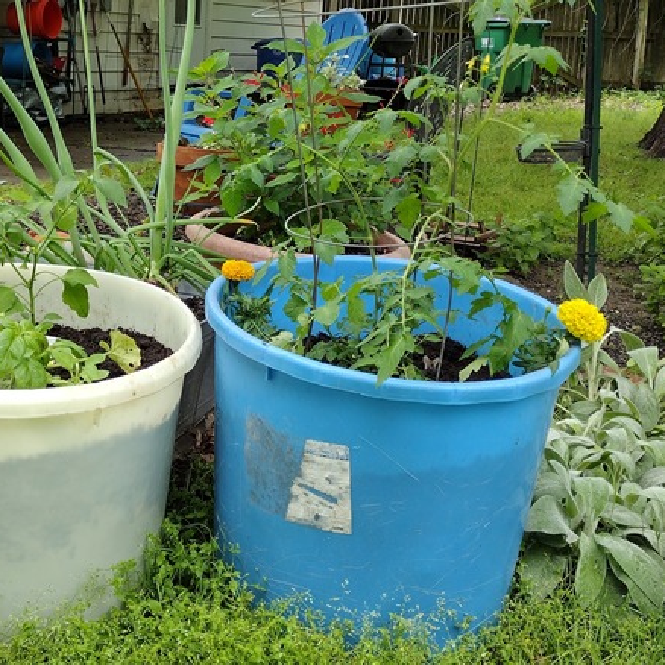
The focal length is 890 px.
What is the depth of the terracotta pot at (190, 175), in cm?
292.2
